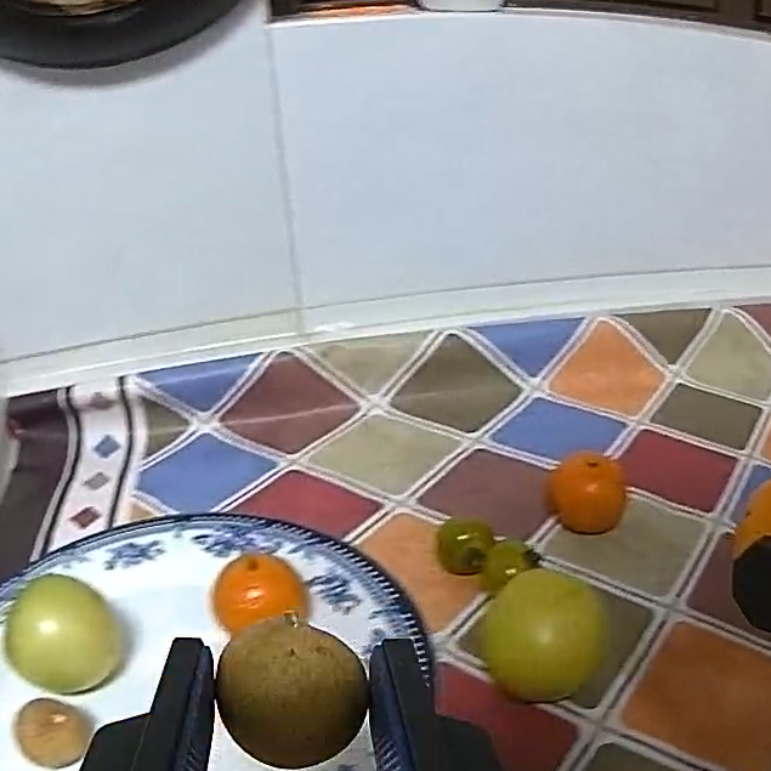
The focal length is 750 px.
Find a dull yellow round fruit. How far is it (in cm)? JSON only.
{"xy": [288, 678], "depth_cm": 11.5}
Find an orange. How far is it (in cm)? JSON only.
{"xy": [585, 486], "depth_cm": 34.2}
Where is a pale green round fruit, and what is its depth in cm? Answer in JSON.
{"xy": [58, 634], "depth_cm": 27.9}
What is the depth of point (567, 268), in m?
0.487
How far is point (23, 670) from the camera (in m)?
0.279
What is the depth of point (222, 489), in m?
0.423
